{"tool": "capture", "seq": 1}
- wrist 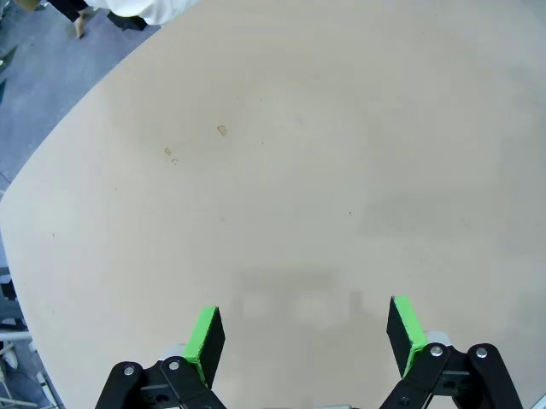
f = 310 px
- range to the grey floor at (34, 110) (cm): 163
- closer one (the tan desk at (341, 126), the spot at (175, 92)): tan desk at (341, 126)
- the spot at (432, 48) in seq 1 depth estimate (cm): 25
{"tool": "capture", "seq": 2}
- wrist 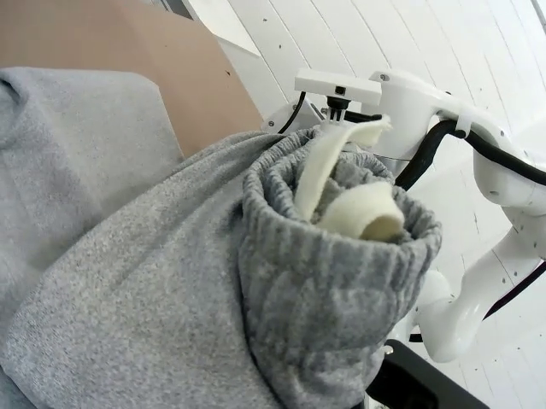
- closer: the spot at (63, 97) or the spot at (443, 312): spot at (63, 97)
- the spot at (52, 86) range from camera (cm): 18
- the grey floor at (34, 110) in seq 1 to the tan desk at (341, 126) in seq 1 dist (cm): 229
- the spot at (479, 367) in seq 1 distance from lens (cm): 7
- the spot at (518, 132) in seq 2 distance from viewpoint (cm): 131
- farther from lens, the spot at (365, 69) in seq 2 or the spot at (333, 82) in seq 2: spot at (365, 69) in seq 2
